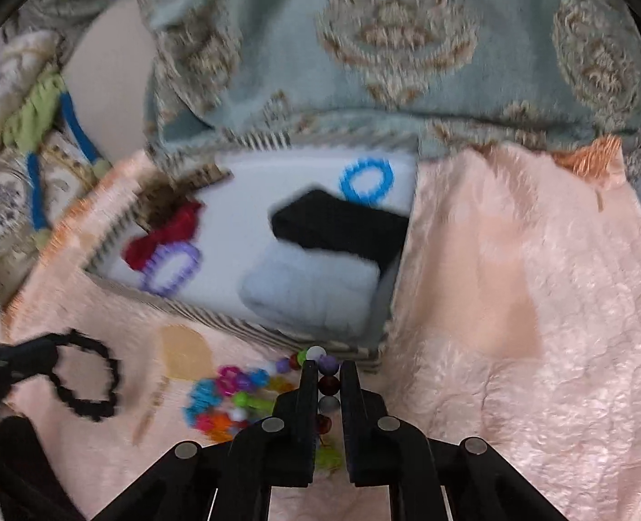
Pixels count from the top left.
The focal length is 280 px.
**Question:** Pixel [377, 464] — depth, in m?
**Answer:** Looks like 0.061 metres.

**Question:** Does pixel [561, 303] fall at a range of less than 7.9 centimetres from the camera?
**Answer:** nope

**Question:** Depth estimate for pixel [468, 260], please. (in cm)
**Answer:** Roughly 17.4 centimetres from the viewpoint.

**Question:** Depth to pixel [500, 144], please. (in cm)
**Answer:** 24.6 centimetres from the camera.

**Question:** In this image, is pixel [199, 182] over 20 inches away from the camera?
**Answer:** nope

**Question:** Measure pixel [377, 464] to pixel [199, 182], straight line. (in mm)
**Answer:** ~343 millimetres

